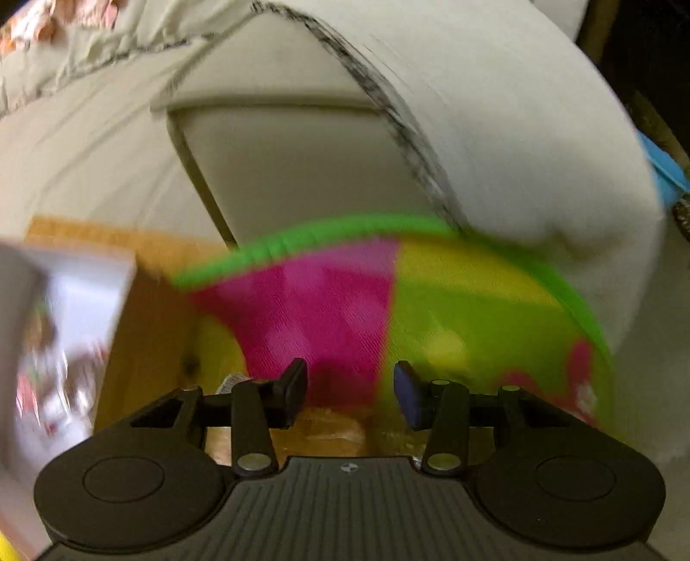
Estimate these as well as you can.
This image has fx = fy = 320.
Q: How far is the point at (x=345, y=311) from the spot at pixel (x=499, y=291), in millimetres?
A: 90 millimeters.
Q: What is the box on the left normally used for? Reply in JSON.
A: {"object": "box", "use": "holding or storing items"}
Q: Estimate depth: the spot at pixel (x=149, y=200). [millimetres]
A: 304 millimeters.
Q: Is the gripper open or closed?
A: The gripper is open.
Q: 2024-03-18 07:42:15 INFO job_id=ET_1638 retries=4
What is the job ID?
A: ET_1638
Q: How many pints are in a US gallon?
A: 8 pints
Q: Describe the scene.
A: A black gripper is in front of a colourful mesh item with a bright green rim and pink, yellow and green panels. On the left is a box with a white inside holding some small items. Behind them is beige, padded, upholstered-looking material.
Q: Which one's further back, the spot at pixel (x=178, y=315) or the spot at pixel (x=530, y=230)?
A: The spot at pixel (x=178, y=315).
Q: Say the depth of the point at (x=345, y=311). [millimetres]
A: 175 millimeters.
